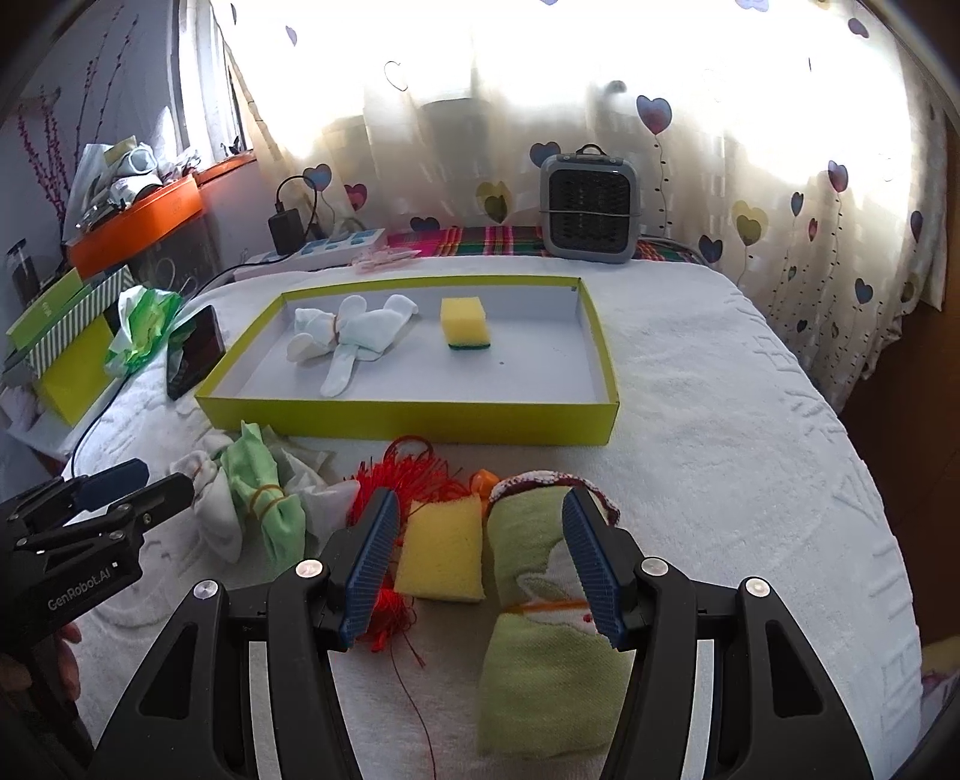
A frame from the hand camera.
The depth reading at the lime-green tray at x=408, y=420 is 20 centimeters.
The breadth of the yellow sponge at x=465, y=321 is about 3 centimeters.
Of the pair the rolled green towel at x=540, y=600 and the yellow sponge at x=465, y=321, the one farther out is the yellow sponge.
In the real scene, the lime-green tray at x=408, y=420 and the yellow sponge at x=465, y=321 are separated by 9 centimeters, point to point.
